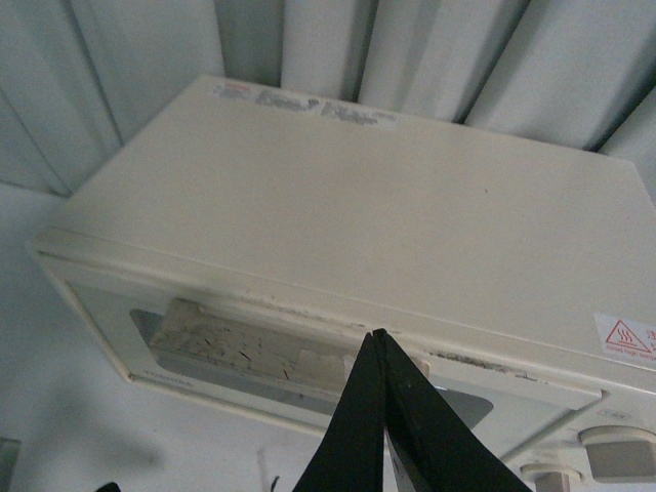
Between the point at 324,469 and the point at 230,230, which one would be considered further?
the point at 230,230

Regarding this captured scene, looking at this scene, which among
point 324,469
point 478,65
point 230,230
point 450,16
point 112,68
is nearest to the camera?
point 324,469

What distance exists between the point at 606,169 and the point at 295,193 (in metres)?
0.230

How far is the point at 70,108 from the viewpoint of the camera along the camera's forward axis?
395mm

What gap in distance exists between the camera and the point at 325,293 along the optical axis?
0.200 m

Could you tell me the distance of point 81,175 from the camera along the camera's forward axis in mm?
470

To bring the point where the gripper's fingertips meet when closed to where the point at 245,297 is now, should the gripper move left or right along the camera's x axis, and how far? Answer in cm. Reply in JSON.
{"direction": "left", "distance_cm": 4.8}

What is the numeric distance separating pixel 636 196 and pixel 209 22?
0.329m

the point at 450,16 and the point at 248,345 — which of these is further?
the point at 450,16

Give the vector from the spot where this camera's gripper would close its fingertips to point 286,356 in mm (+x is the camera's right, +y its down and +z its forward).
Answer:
(-28, 28, 95)

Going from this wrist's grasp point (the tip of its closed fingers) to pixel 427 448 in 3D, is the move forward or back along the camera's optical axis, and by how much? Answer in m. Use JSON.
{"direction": "back", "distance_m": 0.037}

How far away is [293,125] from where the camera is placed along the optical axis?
299 millimetres

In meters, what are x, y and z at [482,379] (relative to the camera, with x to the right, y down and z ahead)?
(0.074, 0.062, 0.197)

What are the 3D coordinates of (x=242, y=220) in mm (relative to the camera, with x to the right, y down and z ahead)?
(-48, -17, 229)

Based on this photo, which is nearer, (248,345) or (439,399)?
(439,399)

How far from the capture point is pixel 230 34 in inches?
12.66

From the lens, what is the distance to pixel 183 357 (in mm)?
195

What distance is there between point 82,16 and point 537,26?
1.070 feet

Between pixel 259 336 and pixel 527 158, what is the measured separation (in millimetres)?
230

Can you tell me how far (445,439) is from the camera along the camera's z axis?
0.214ft

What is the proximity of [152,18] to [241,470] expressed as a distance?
356 millimetres

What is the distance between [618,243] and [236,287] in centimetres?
22.4

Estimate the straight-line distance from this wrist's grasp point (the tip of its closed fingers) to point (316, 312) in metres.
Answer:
0.094

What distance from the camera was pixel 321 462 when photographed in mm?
62

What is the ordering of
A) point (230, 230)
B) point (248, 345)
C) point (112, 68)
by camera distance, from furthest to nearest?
point (112, 68)
point (230, 230)
point (248, 345)

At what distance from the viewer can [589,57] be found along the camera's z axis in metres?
0.266

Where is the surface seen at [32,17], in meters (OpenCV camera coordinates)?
(-0.240, -0.189, 0.328)
